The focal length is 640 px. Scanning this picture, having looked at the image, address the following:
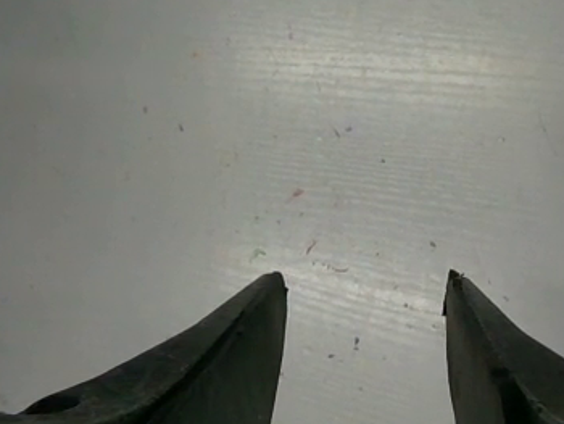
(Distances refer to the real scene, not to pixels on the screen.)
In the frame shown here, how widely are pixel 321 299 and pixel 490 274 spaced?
0.283ft

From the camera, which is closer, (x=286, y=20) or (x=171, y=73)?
(x=286, y=20)

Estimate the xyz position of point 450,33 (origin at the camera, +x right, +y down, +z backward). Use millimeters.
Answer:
(73, -78, -269)

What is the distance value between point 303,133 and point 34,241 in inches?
7.87

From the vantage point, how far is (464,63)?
26.7 centimetres

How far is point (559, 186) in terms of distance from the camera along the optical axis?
0.250 metres

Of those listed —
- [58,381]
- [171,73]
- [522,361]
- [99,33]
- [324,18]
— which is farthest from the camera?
[58,381]

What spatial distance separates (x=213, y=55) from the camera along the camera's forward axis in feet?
1.100

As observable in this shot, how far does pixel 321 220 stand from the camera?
1.019ft

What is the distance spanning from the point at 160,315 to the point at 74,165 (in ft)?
0.336

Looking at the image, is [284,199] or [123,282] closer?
[284,199]

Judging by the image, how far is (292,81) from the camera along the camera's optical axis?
312 mm

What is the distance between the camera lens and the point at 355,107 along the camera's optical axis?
0.296 meters

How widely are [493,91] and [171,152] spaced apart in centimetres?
17.7

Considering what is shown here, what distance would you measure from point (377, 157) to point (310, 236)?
0.053 m

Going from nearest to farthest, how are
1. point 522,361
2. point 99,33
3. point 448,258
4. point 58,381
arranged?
point 522,361 → point 448,258 → point 99,33 → point 58,381

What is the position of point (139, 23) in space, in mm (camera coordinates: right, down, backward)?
(-76, -102, -359)

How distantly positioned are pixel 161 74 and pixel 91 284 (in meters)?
0.132

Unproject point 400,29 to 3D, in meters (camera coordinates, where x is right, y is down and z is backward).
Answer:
(0.053, -0.082, -0.281)

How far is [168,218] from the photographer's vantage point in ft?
1.180

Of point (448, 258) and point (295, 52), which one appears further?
point (295, 52)

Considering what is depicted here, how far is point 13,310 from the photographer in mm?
432

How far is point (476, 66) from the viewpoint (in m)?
0.264
